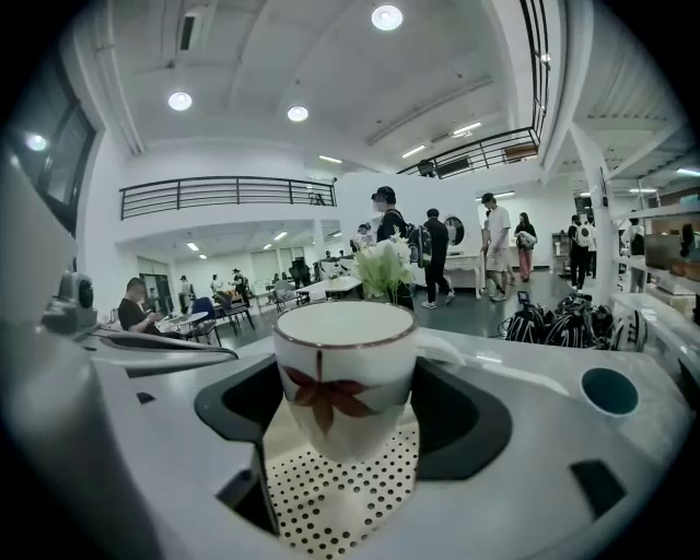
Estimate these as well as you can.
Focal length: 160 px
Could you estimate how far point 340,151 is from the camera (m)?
5.34 m

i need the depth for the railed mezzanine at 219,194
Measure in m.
3.27 m

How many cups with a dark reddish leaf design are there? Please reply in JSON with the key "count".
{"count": 1}

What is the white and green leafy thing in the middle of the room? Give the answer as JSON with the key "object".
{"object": "flowers"}

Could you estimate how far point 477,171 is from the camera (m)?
3.09 m

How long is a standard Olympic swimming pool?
A standard Olympic swimming pool is 50 metres long.

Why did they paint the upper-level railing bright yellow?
The railing is black, not yellow.

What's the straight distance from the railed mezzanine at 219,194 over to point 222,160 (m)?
1.06 m

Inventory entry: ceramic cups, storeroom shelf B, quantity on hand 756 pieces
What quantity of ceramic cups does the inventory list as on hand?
The inventory lists 756 pieces on hand.

